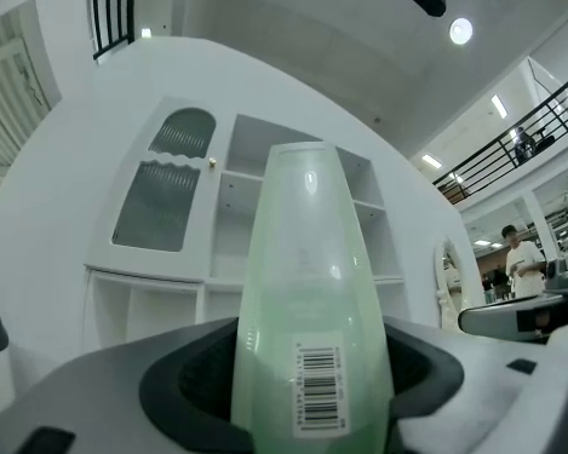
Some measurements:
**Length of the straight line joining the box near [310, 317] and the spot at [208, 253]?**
40.6 centimeters

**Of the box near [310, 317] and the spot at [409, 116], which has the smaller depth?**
the box near [310, 317]

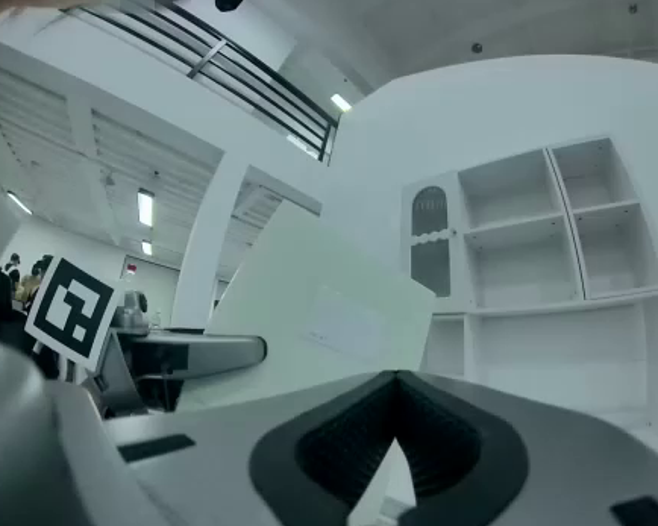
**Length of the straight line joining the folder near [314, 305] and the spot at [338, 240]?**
7.9 centimeters

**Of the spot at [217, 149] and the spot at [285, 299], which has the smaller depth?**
the spot at [285, 299]

